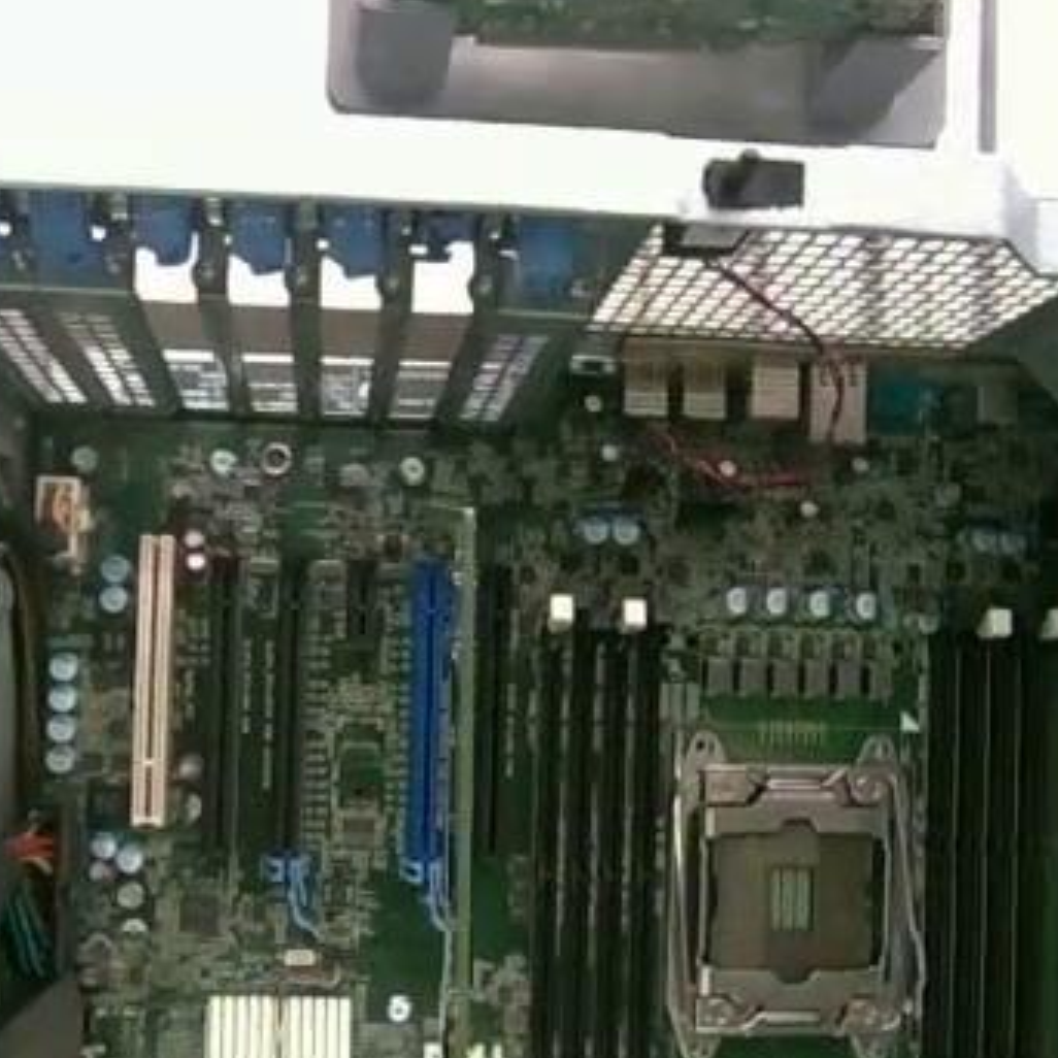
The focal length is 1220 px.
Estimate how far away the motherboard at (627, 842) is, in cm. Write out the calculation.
Actual size ≈ 30.0 cm
Endpoints: (58, 840), (1033, 845)
Size in pixels = sqrt((1033 - 58)^2 + (845 - 840)^2) = 975 px
Distance from the camera = focal length * actual size / size in pixels = 1220 * 30.0 / 975 = 37.5 cm
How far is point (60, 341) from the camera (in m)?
0.30
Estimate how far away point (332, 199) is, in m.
0.23
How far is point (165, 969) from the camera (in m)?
0.37
